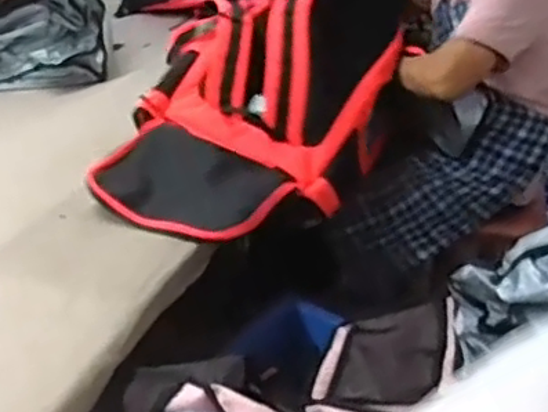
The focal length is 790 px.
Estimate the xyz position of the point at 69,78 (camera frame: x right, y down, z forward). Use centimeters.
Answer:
(-43.5, -27.2, 165.4)

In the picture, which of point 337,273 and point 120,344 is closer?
point 120,344

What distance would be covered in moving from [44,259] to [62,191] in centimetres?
22.1

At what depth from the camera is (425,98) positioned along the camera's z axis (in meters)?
1.378

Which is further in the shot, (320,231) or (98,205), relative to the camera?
(320,231)

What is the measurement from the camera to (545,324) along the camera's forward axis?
0.953m

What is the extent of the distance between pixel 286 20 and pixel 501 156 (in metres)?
0.474

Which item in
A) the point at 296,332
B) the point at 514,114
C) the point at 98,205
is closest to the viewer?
the point at 98,205

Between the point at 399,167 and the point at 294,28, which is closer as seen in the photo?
the point at 294,28

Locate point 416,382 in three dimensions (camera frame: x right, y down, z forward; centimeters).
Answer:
(19.1, 23.5, 109.0)

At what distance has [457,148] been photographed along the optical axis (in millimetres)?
1451

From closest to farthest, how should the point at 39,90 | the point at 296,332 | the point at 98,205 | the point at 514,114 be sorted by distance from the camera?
1. the point at 98,205
2. the point at 296,332
3. the point at 514,114
4. the point at 39,90

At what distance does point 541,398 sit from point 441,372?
33.34 inches

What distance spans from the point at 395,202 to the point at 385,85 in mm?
212

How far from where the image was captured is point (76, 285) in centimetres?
93.5

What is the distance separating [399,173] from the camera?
1.427m

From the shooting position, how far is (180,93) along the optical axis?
1.360 meters

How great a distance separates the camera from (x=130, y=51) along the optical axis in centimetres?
200.0

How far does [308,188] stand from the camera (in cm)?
129.3

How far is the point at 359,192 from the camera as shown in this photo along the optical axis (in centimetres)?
143.7

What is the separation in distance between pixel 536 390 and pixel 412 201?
119.5cm

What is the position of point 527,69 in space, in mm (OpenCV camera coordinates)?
(438, -236, 1373)

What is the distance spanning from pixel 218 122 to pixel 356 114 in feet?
0.778
